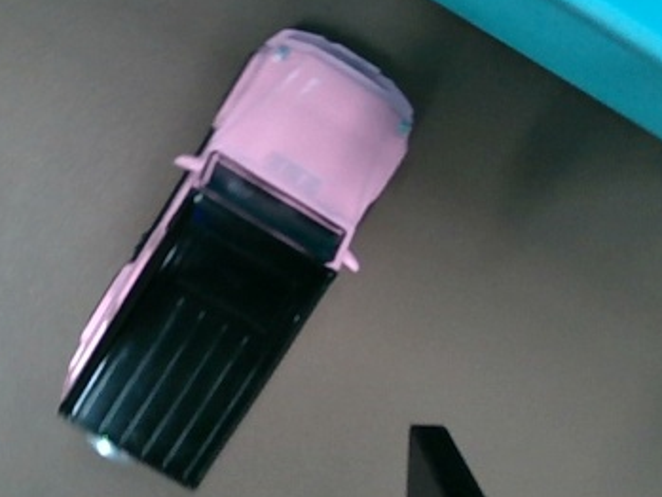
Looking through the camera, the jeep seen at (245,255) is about 191 millimetres away.
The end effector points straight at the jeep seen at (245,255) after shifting 11 millimetres to the right and 35 millimetres up.
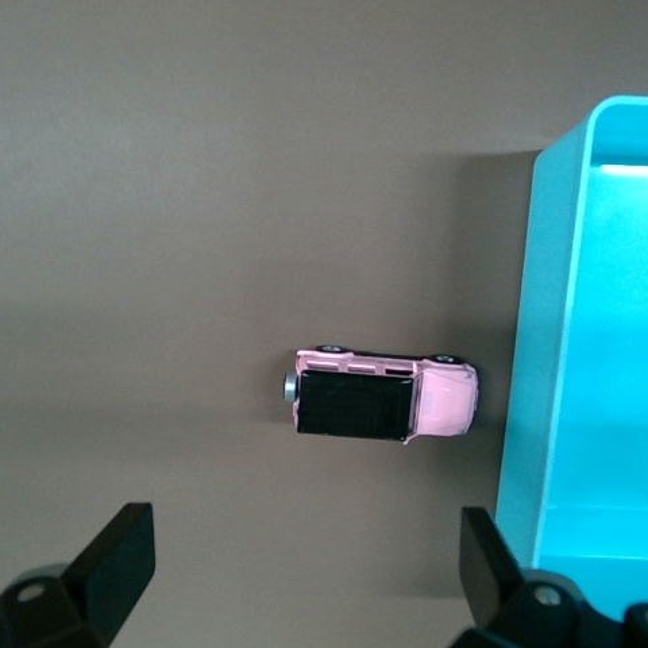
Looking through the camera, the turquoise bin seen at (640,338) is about 367 millimetres away.
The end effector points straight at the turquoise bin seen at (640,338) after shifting 221 millimetres to the right and 27 millimetres up.
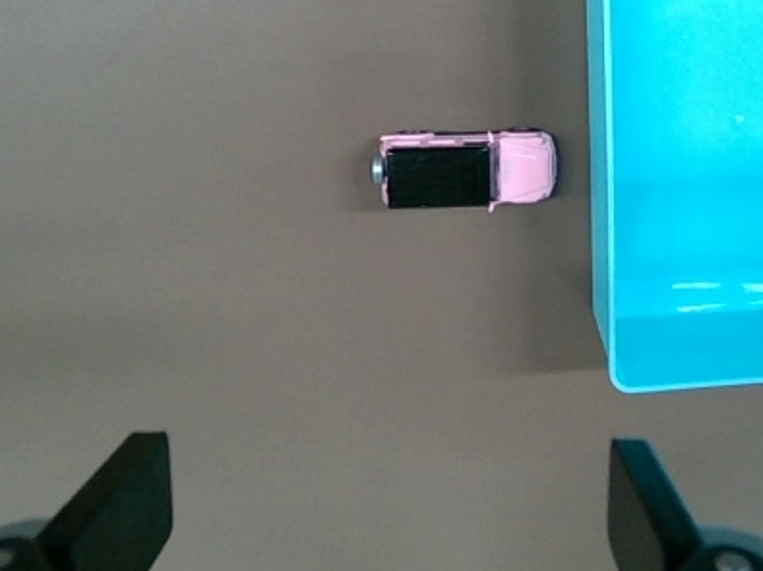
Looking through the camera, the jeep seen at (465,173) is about 517 millimetres away.
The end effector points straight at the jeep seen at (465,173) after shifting 27 millimetres to the right and 23 millimetres up.
